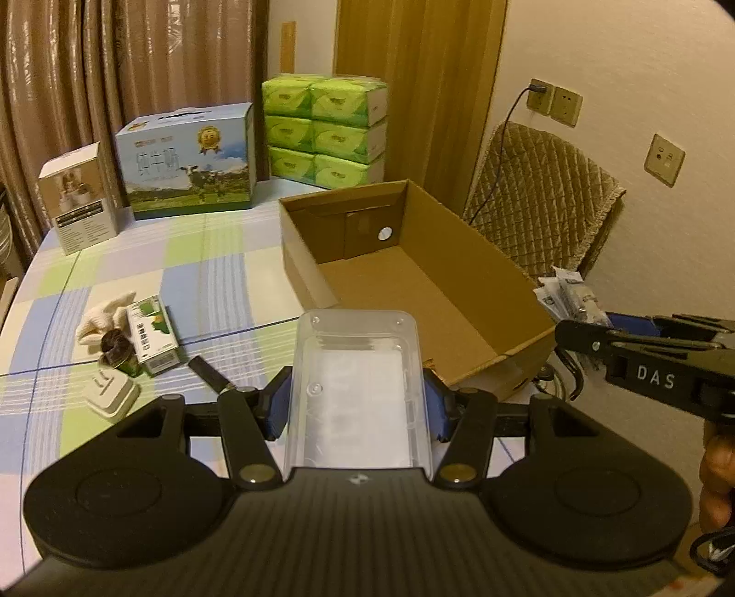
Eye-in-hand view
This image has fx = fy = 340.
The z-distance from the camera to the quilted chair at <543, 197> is 29.3 in.
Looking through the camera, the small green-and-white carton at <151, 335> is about 14.8 in away.
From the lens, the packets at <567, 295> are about 7.7 in away.
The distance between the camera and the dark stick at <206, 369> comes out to 15.0 in.
